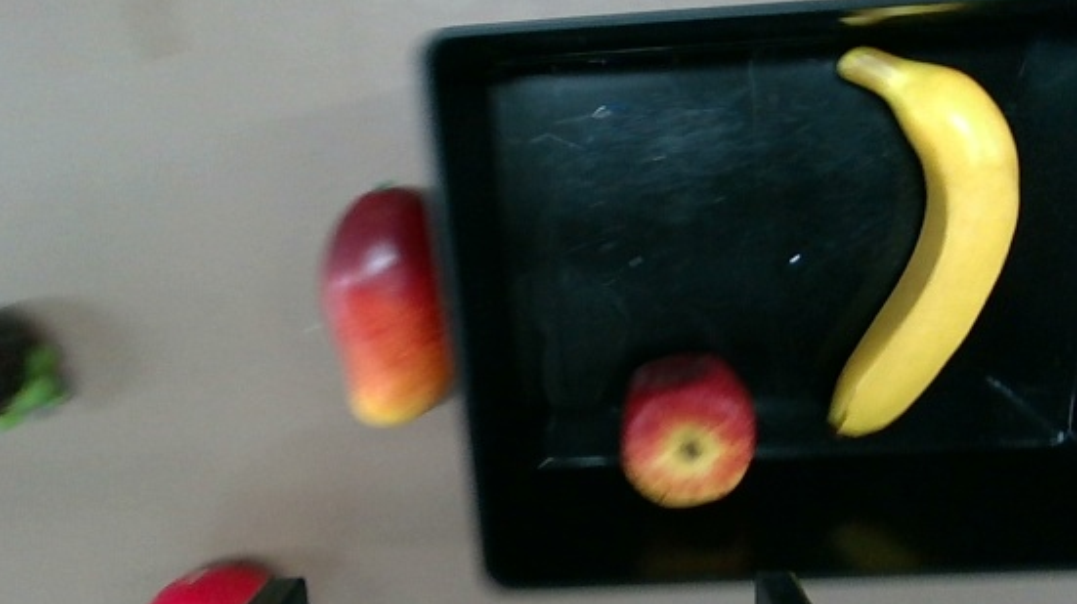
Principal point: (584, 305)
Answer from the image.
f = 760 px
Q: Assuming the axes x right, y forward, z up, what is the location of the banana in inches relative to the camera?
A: (6.6, 14.0, 1.2)
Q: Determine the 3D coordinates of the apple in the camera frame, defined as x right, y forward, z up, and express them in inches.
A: (1.9, 13.9, -2.3)
